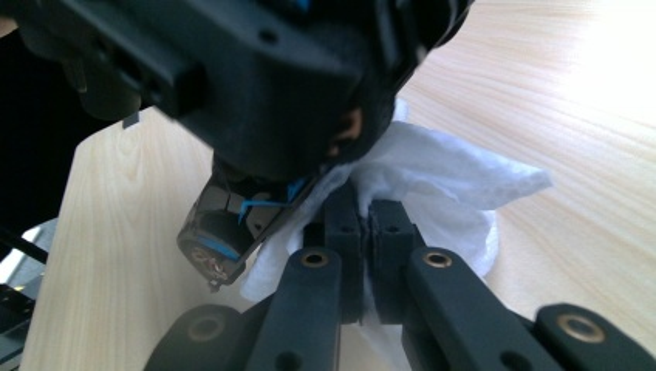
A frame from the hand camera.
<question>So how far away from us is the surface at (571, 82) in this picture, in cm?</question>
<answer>Approx. 23.7 centimeters.</answer>
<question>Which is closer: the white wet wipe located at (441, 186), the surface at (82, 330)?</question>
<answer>The white wet wipe located at (441, 186).</answer>
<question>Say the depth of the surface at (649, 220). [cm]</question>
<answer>Approx. 15.1 centimeters.</answer>
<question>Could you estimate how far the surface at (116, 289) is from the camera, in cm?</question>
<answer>Approx. 21.4 centimeters.</answer>
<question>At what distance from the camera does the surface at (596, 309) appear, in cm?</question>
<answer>Approx. 13.2 centimeters.</answer>
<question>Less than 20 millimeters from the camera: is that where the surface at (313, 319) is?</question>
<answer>No.</answer>
